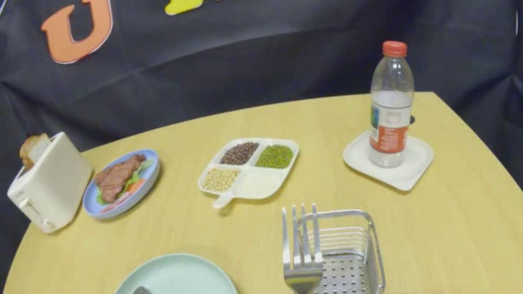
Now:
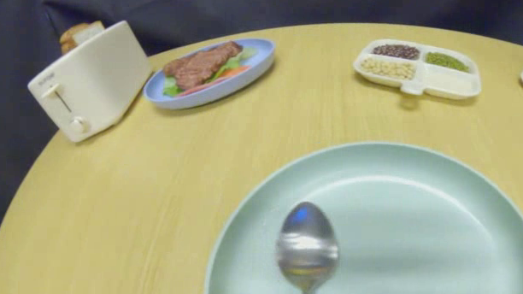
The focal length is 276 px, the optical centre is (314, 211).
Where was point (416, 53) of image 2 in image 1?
[252, 152]
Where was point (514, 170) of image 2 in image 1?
[277, 256]
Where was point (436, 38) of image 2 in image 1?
[297, 115]
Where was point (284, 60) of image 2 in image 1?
[168, 169]
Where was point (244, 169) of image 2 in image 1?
[132, 265]
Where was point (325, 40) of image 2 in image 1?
[203, 140]
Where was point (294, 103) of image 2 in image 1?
[161, 216]
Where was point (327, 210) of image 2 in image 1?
[158, 290]
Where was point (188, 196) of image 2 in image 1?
[108, 279]
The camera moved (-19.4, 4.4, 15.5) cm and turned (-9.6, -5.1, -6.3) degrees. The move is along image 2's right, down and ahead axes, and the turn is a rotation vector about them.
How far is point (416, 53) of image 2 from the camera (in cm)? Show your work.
In image 1: (252, 152)
Lens distortion: too large to triangulate
Depth by eye ≈ 31.1 cm
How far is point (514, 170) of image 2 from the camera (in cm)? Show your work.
In image 1: (277, 256)
Lens distortion: too large to triangulate
Depth by eye ≈ 19.2 cm
